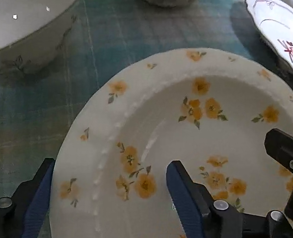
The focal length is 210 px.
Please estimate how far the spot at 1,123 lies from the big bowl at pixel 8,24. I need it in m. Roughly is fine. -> 0.09
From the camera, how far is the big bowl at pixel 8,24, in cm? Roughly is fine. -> 14
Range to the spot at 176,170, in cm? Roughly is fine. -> 11
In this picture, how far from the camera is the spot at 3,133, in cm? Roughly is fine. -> 13
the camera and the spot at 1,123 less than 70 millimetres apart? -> no
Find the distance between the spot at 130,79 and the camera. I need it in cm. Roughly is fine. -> 13
